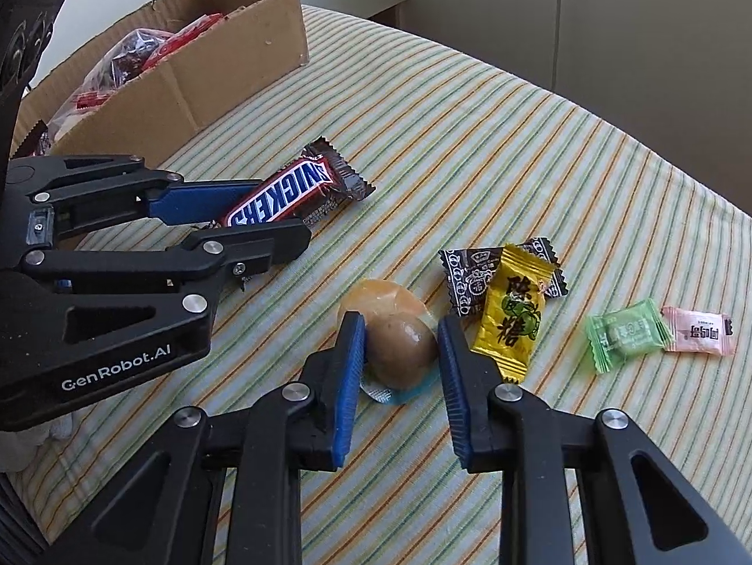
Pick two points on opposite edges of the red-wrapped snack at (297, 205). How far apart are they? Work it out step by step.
Physical size: about 2.8 cm
Endpoints: (272, 175), (313, 224)
Apparent size = sqrt((313 - 272)^2 + (224 - 175)^2) = 64 px
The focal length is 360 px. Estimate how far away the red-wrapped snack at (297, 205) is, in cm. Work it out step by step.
Depth = focal length * physical size / apparent size = 360 * 2.8 / 64 = 15.7 cm
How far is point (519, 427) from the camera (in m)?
0.063
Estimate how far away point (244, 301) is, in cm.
14.0
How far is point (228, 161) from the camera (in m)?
0.183
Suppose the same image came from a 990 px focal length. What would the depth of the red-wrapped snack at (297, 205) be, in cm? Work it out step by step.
Depth = focal length * physical size / apparent size = 990 * 2.8 / 64 = 43.3 cm
